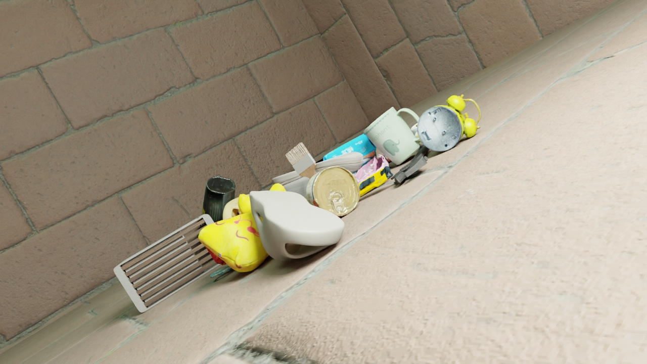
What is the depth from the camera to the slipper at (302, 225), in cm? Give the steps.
Edges: (256, 225), (344, 225)
Actual size across the line of sight: about 13.4 cm
Size in pixels = 344 - 256 = 88 px
Focal length: about 460 px
Distance = focal length * actual size / size in pixels = 460 * 13.4 / 88 = 70.0 cm
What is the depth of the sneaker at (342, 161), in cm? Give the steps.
Edges: (273, 183), (359, 153)
Actual size across the line of sight: about 18.8 cm
Size in pixels = sqrt((359 - 273)^2 + (183 - 153)^2) = 91 px
Distance = focal length * actual size / size in pixels = 460 * 18.8 / 91 = 95.0 cm
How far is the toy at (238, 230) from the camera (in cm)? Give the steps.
Edges: (199, 241), (249, 196)
Actual size across the line of sight: about 12.1 cm
Size in pixels = sqrt((249 - 199)^2 + (241 - 196)^2) = 67 px
Distance = focal length * actual size / size in pixels = 460 * 12.1 / 67 = 83.1 cm
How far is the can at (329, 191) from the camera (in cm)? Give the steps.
Edges: (306, 191), (359, 191)
Actual size across the line of sight: about 9.2 cm
Size in pixels = 359 - 306 = 53 px
Distance = focal length * actual size / size in pixels = 460 * 9.2 / 53 = 79.8 cm
